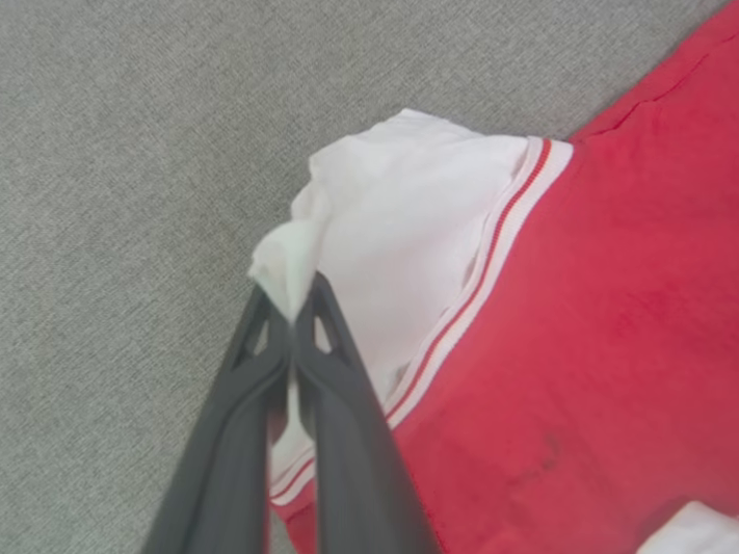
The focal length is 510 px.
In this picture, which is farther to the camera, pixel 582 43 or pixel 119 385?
pixel 582 43

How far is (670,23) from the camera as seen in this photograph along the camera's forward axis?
0.219 metres

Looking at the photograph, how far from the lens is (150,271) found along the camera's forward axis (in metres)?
0.198

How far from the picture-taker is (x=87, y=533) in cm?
19.1

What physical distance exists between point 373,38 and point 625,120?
10.8cm

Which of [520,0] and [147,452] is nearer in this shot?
[147,452]

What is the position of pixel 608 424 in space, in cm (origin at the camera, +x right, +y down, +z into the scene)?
(9.3, 5.8, 21.1)

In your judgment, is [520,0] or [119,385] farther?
[520,0]

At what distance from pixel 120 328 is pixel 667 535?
223 mm

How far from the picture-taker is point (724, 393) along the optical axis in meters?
0.216

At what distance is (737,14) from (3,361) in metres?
0.340

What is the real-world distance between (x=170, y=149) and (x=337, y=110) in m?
0.071

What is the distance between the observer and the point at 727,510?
0.213 meters

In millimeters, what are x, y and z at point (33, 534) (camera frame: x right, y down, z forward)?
(-132, 102, 189)

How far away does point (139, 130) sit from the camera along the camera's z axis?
20.2 centimetres

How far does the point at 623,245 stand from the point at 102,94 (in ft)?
0.739

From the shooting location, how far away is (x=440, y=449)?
203 millimetres

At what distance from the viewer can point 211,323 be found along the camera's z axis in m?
0.198

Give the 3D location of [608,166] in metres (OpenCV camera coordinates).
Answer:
(0.097, -0.045, 0.212)

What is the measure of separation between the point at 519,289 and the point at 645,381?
0.201 feet

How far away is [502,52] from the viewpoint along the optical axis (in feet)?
0.697
